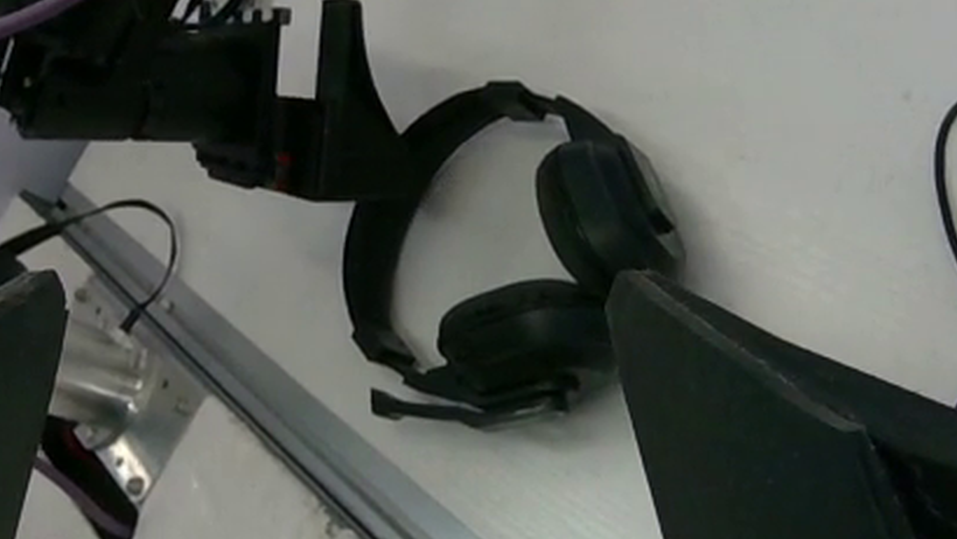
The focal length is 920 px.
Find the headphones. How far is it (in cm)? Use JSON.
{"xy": [528, 346], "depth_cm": 39.0}
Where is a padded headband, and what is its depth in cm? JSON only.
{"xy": [383, 222], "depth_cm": 54.3}
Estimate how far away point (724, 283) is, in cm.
40.8
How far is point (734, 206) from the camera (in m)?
0.421
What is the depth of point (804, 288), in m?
0.385
